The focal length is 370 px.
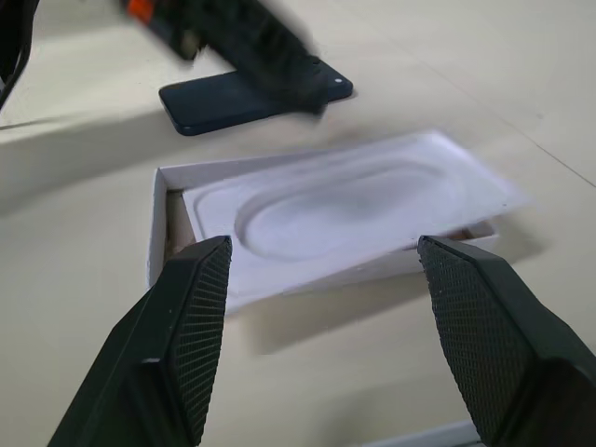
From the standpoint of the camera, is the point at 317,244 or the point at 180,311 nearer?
the point at 180,311

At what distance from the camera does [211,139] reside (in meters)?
0.284

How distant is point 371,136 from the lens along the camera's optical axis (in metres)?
0.271

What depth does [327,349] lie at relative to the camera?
0.158 meters

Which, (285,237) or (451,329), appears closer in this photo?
(451,329)

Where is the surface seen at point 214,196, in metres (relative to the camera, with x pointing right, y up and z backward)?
(-0.048, 0.016, -0.224)

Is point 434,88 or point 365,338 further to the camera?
point 434,88

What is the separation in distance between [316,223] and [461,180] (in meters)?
0.100

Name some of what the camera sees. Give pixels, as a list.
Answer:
- phone (247,98)

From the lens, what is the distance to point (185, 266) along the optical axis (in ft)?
0.248

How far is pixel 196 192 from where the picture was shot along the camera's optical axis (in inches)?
8.94

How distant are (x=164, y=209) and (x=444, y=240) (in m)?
0.171

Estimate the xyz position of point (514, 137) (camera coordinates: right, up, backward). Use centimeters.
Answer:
(16.3, 6.3, -26.7)

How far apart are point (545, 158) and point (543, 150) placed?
0.49 inches

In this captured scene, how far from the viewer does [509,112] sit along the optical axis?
0.296 m

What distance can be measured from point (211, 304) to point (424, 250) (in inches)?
2.37

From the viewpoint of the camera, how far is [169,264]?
0.077 metres

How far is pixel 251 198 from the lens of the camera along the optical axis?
0.222 meters
